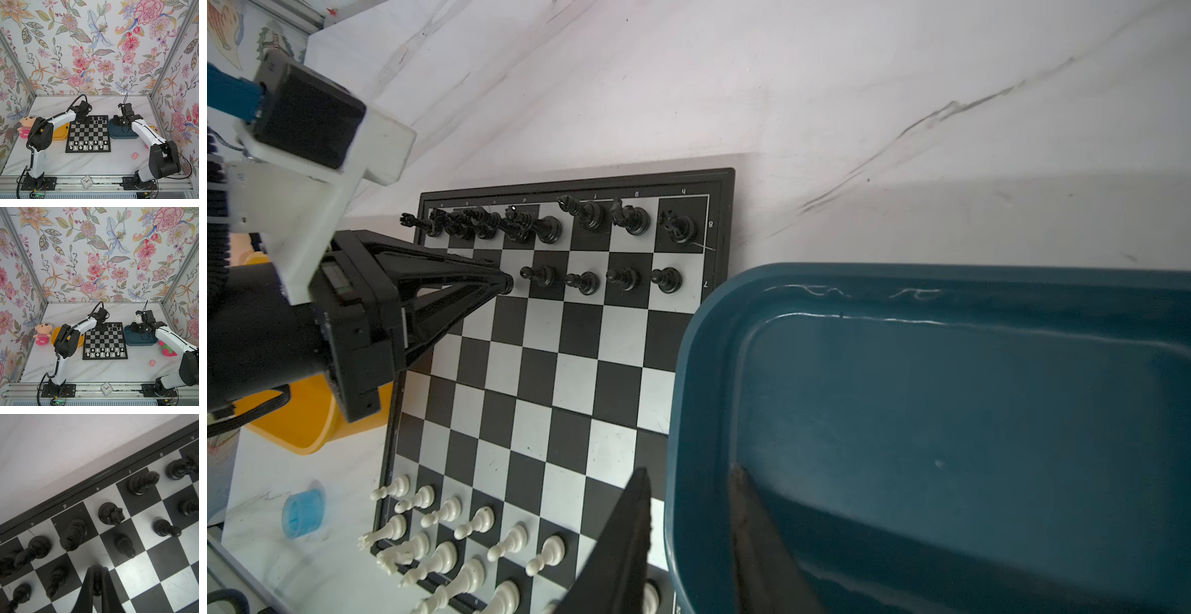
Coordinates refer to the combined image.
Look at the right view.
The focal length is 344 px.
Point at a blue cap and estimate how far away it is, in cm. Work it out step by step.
Location: (302, 510)
Endpoints: (297, 494), (309, 532)
Span in pixels = sqrt((309 - 297)^2 + (532 - 494)^2) = 40 px
Physical span: about 4.2 cm
Distance from the camera = focal length * physical span / span in pixels = 344 * 4.2 / 40 = 36.1 cm
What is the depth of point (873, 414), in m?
0.186
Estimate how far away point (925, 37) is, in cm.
19.7
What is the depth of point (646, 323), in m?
0.226
